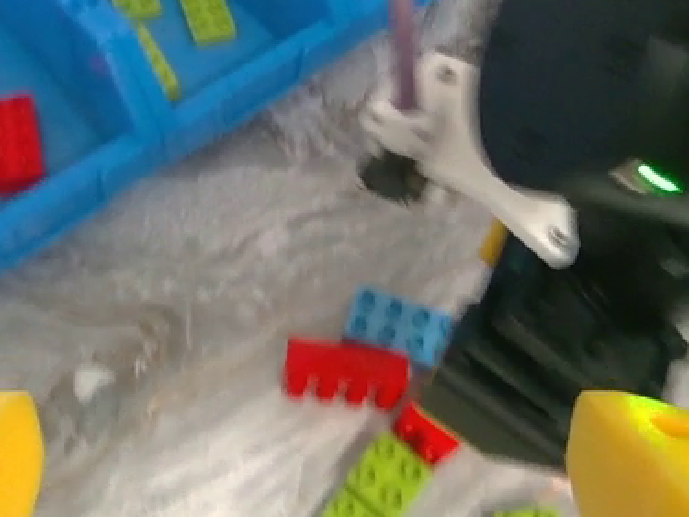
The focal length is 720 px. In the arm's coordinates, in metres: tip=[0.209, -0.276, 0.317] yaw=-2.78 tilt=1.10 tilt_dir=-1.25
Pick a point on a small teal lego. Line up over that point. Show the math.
Small teal lego: pixel (384, 321)
Going straight down, the gripper lands: below the picture
Offset right in the picture ~ 0.064 m
Offset up in the picture ~ 0.144 m
Picture right, in the arm's axes = (cos(yaw), sin(yaw)) = (cos(-2.78), sin(-2.78)) = (-0.935, -0.354)
Picture up, in the arm's axes = (-sin(yaw), cos(yaw)) = (0.354, -0.935)
Move = offset right * picture right + offset up * picture up = 0.064 * (-0.935, -0.354) + 0.144 * (0.354, -0.935) = (-0.009, -0.157) m
New position = tip + move = (0.209, -0.276) + (-0.009, -0.157) = (0.200, -0.433) m
Length of the move = sqrt((-0.009)**2 + (-0.157)**2) = 0.157 m
Lined up already (within 0.02 m)? 0.157 >= 0.02, so no
